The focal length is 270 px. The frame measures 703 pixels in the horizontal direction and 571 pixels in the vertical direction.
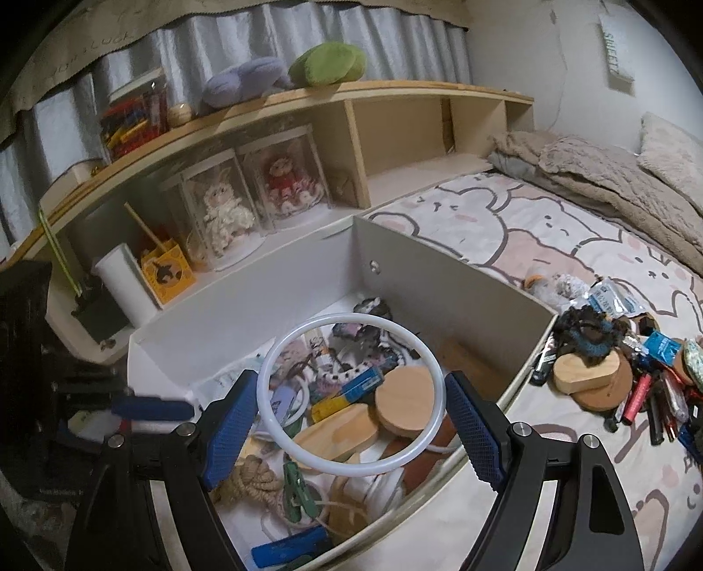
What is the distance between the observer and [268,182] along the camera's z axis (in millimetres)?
524

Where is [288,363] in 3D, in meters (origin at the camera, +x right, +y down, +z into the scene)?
(-0.069, 0.065, 0.276)

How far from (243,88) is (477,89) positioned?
694mm

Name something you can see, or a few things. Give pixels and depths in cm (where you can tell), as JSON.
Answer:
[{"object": "wooden shelf", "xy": [396, 128], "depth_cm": 78.3}, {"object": "thin white ring", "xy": [281, 352]}, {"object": "open white box", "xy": [440, 281], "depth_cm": 26.2}]

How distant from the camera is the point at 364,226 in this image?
323 millimetres

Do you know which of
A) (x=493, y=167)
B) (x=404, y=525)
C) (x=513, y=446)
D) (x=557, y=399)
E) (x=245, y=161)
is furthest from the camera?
(x=493, y=167)

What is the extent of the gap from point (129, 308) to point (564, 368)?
674mm

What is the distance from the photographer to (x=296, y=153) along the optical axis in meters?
0.534

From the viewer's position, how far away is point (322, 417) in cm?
23.5

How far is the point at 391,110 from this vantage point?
2.422 ft

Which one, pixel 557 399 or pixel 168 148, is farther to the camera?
pixel 168 148

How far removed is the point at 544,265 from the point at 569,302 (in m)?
0.188

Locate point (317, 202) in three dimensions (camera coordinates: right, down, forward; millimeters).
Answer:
(-83, -228, 584)

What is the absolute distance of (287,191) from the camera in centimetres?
55.7

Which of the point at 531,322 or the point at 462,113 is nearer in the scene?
the point at 531,322

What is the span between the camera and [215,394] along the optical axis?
0.230 m

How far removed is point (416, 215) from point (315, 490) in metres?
0.525

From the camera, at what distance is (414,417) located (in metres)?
0.206
